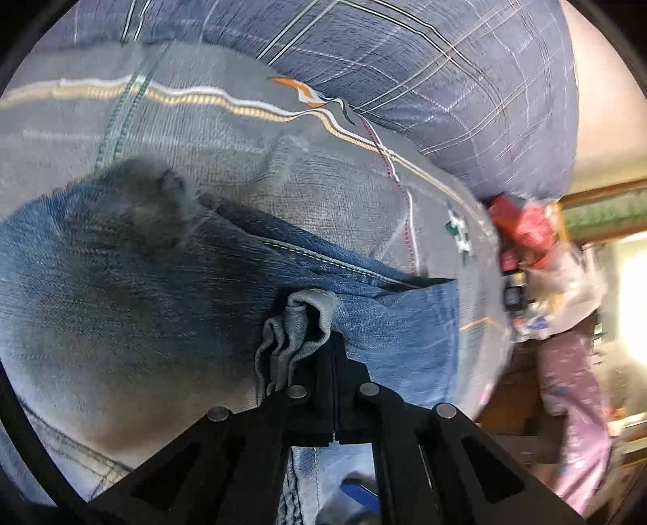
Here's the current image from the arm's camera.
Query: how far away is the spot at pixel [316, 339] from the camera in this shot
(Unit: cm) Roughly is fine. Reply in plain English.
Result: From where the picture was taken, the spot at pixel [316, 339] is about 11 centimetres away.
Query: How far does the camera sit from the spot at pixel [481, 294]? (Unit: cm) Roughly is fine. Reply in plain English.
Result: From the viewpoint of this photo, the spot at pixel [481, 294] is 33 centimetres away.
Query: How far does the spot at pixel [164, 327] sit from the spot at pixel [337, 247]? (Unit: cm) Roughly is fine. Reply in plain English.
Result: Measured point to point, the spot at pixel [337, 247] and the spot at pixel [164, 327] are 10 centimetres apart.
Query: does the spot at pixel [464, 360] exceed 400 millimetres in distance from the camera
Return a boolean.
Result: False
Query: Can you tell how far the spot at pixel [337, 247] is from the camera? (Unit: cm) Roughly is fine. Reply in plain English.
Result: The distance between the lens and the spot at pixel [337, 247] is 14 centimetres.
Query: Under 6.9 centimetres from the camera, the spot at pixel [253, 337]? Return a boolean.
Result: False
